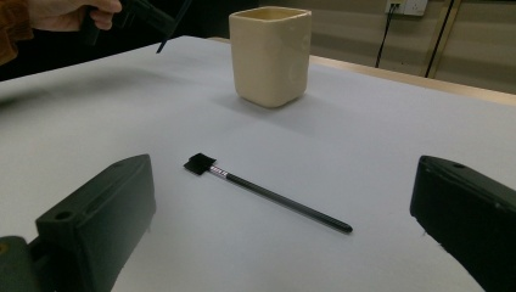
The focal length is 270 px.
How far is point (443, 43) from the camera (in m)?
1.244
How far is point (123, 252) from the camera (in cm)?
7.1
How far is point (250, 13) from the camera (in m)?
0.345
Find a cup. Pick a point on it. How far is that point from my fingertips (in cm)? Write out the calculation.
Where the fingertips would meet: pixel (278, 160), depth ≈ 11.2 cm
Cup: pixel (269, 29), depth ≈ 28.9 cm
Forward = object depth - fingertip depth = 28.9 - 11.2 = 17.7 cm
Right of the fingertips ≈ 0.4 cm
Down from the fingertips ≈ -13.3 cm
Distance = sqrt(forward^2 + right^2 + down^2) = sqrt(17.7^2 + 0.4^2 + (-13.3)^2) = 22.1 cm
